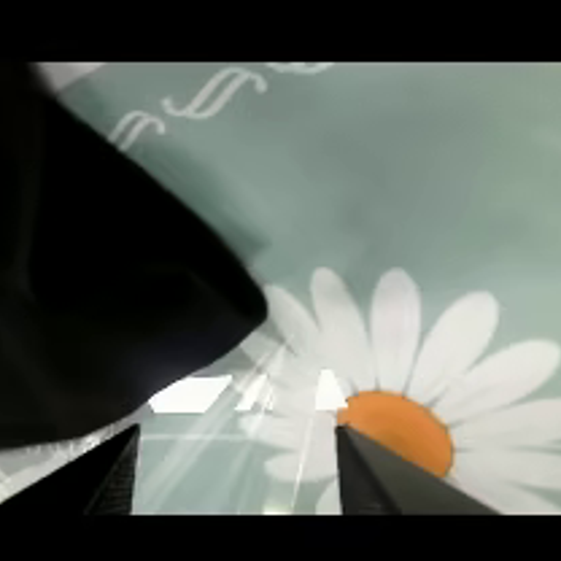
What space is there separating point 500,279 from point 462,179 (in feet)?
0.09

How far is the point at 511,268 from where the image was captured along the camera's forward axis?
6.36 inches

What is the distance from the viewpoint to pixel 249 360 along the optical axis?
21.9cm

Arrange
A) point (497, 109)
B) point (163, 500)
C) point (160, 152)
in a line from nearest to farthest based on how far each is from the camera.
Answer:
point (497, 109) → point (160, 152) → point (163, 500)

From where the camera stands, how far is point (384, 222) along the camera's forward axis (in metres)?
0.17

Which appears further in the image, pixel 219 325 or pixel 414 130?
pixel 219 325

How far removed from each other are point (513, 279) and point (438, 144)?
40 millimetres

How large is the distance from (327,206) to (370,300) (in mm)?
31

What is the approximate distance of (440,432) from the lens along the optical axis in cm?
19.5

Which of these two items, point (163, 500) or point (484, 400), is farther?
point (163, 500)

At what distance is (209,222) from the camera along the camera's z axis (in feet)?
0.65

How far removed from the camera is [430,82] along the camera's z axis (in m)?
0.15

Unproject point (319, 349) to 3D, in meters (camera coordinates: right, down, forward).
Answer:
(0.013, 0.023, 0.203)

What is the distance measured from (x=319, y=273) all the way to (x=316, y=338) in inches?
0.96

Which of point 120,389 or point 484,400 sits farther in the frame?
point 120,389

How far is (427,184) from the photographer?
161 mm

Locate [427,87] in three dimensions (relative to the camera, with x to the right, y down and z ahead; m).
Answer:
(0.034, -0.044, 0.150)

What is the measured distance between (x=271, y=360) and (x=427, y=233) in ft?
0.25

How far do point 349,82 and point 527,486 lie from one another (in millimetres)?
130

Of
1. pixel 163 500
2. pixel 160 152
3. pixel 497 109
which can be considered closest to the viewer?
pixel 497 109

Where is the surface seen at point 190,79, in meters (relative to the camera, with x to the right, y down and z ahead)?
(-0.025, -0.056, 0.175)

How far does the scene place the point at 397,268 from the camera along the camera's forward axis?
0.17m

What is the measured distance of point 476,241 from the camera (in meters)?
0.16
